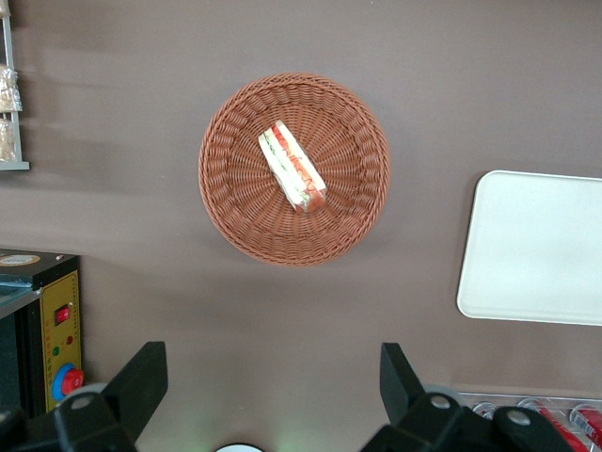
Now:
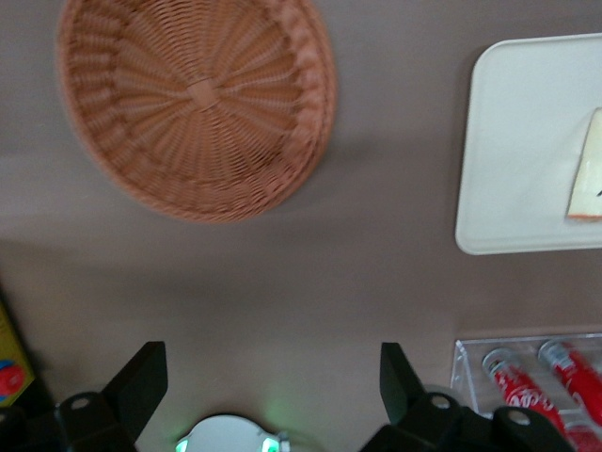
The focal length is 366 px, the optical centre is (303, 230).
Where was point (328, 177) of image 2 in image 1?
[368, 245]
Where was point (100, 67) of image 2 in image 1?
[226, 145]
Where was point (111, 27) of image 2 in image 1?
[241, 122]
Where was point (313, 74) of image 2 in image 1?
[374, 172]
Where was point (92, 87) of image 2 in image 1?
[218, 157]
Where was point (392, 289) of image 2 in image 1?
[404, 340]
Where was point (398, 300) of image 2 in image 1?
[407, 351]
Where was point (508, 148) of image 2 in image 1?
[497, 241]
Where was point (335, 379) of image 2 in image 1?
[346, 418]
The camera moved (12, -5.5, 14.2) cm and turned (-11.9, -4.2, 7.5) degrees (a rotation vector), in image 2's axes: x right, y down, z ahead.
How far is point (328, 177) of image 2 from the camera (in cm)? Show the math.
In image 1: (368, 245)
Lens distortion: small
Corrected for the turn = (368, 245) rotated by (11.9, 4.2, -7.5) degrees = (394, 157)
Shift in x = 394 − 328 = 66 px
Pixels from centre = 394 − 303 = 91 px
Depth = (focal length × move right − pixels from centre × move ahead) ÷ shift = (366 × 12 − 91 × 14.2) ÷ 66 = (4392 − 1292.2) ÷ 66 = 3099.8 ÷ 66 = 47.0 cm
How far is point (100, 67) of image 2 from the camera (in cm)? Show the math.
In image 1: (226, 145)
Lens distortion: small
Corrected for the turn = (226, 145) rotated by (11.9, 4.2, -7.5) degrees = (233, 72)
Shift in x = 233 − 100 = 133 px
Pixels from centre = 233 − 303 = -70 px
Depth = (focal length × move right − pixels from centre × move ahead) ÷ shift = (366 × 12 − (-70) × 14.2) ÷ 133 = (4392 − (-994)) ÷ 133 = 5386 ÷ 133 = 40.5 cm
